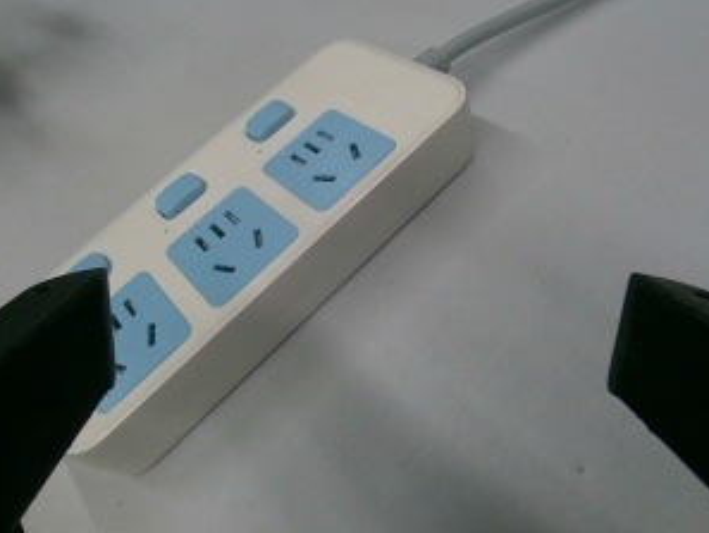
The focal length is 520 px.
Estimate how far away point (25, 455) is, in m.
0.068
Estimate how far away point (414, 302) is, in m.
0.164
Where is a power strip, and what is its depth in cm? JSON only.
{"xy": [227, 252], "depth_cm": 16.0}
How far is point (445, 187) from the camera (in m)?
0.185
